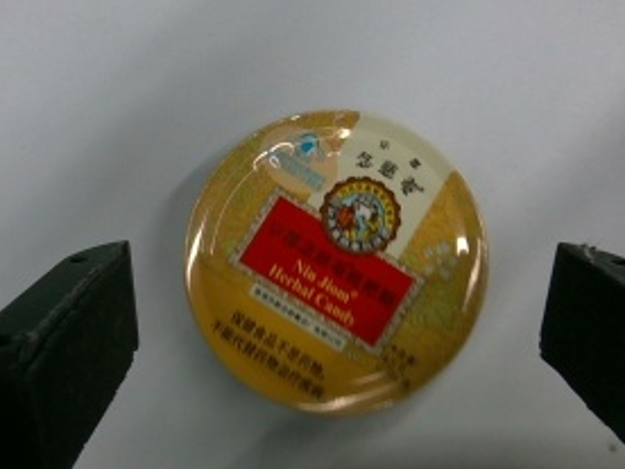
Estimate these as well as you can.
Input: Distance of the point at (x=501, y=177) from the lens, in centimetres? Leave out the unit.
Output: 13.7
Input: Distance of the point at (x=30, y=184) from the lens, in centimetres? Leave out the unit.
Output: 13.6
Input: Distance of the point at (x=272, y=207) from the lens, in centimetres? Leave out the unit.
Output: 11.1
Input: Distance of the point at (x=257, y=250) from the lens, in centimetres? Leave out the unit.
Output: 11.1
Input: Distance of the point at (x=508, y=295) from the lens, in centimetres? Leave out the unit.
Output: 13.6
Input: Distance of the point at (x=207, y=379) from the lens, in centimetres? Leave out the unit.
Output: 13.4
